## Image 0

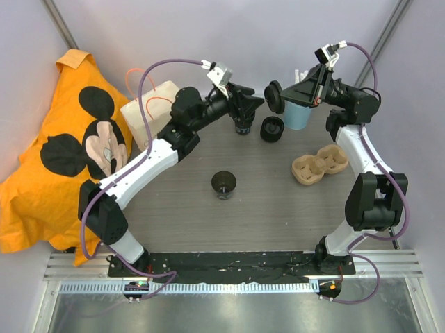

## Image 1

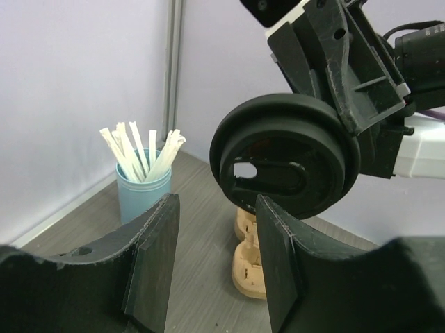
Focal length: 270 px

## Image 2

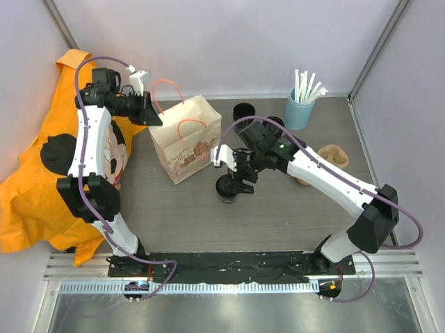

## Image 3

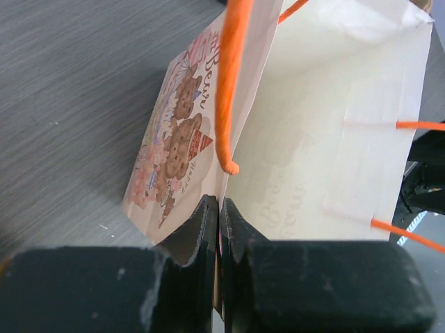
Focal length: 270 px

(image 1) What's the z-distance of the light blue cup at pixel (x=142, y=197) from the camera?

I'd say 52 cm.

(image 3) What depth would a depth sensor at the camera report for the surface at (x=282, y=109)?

30 cm, roughly.

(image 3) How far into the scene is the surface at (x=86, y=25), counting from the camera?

It's 35 cm away.

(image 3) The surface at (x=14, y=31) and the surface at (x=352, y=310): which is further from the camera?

I think the surface at (x=14, y=31).

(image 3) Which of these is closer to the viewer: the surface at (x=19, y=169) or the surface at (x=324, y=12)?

The surface at (x=324, y=12) is in front.

